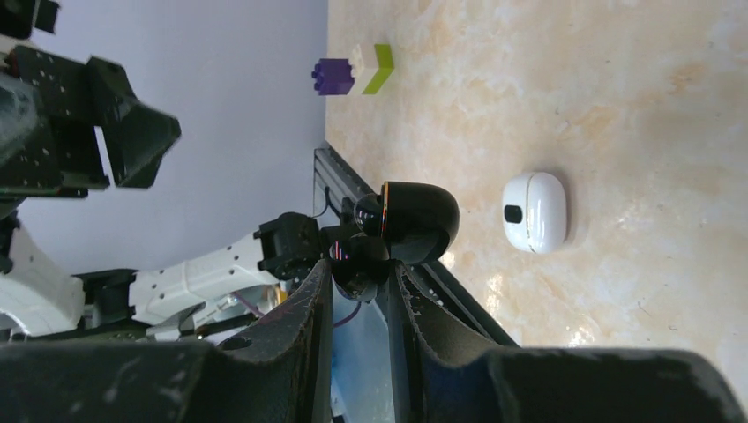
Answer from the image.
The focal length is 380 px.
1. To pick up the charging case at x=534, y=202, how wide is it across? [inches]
Around 1.6 in across.
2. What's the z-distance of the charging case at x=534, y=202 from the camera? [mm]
Approximately 239 mm.
